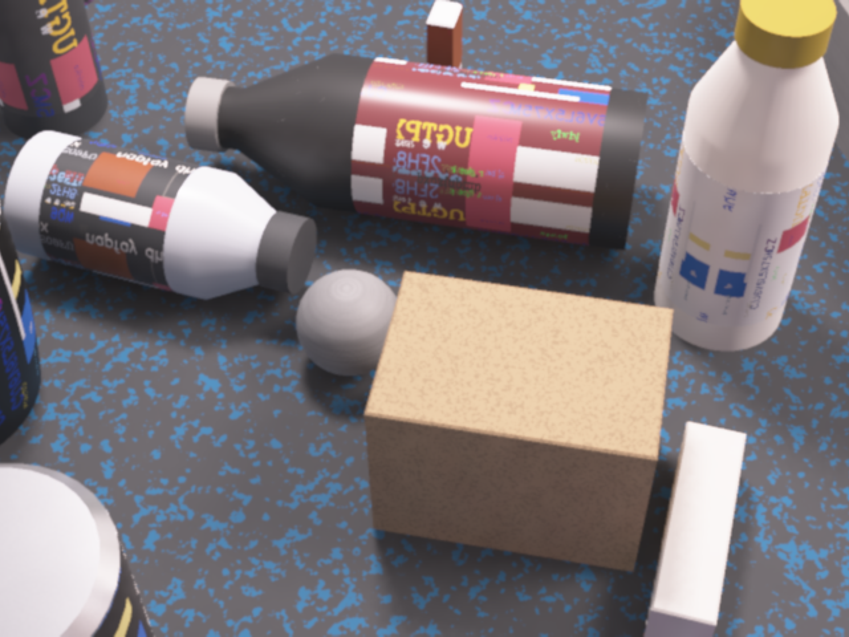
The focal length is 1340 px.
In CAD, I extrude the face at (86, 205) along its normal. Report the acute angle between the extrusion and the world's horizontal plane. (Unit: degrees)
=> 50 degrees.
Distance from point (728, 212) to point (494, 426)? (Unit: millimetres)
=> 121 mm.
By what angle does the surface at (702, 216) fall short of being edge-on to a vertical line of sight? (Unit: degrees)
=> 0 degrees.
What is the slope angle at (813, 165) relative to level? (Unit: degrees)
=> 89 degrees.
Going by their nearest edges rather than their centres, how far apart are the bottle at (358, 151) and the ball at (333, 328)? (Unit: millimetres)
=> 38 mm.
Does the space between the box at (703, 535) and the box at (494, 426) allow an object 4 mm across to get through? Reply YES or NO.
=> YES.
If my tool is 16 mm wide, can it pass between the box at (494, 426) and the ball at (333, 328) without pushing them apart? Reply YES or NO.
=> NO.
